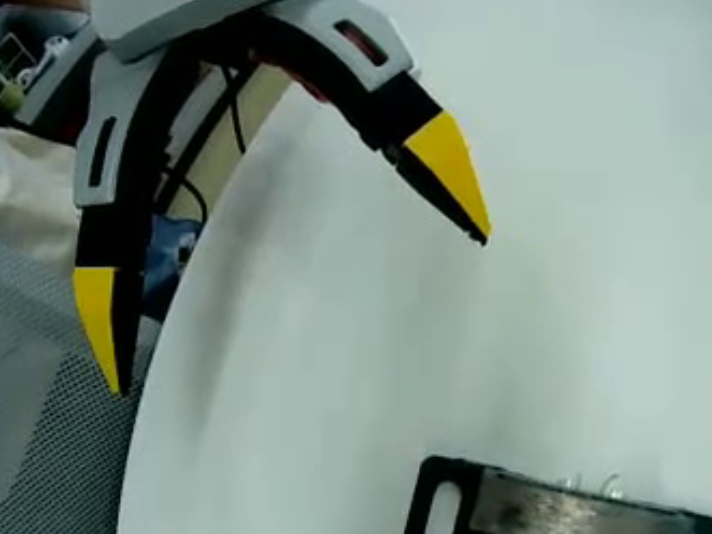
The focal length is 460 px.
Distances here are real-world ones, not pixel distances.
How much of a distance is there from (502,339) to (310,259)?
0.372 ft

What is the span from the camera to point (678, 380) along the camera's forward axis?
0.531ft

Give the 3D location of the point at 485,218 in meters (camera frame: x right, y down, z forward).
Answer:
(0.045, -0.018, 0.157)

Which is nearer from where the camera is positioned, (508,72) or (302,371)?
(302,371)

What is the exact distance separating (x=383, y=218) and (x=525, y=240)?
0.077 metres

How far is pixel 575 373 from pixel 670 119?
18.0cm

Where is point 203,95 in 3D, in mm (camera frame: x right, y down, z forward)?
(-572, -609, 1478)

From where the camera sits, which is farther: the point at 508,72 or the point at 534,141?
the point at 508,72

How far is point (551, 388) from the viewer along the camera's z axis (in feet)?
0.594

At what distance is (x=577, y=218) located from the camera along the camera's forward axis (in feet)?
0.702

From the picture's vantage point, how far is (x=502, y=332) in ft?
0.656

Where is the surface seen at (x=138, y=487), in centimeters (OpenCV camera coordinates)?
(-14.4, 11.8, 23.5)

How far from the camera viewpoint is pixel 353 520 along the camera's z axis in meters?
0.185

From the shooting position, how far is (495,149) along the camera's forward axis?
249 mm

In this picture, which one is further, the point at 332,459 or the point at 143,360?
the point at 143,360

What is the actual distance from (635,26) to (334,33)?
270 millimetres

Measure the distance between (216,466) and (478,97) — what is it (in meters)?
0.262

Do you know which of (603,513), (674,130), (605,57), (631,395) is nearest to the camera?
(603,513)

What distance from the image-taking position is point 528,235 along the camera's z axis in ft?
0.715

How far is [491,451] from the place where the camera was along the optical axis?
178mm

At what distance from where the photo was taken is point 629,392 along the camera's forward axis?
168mm

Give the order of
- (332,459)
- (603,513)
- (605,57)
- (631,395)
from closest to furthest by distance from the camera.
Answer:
(603,513) → (631,395) → (332,459) → (605,57)
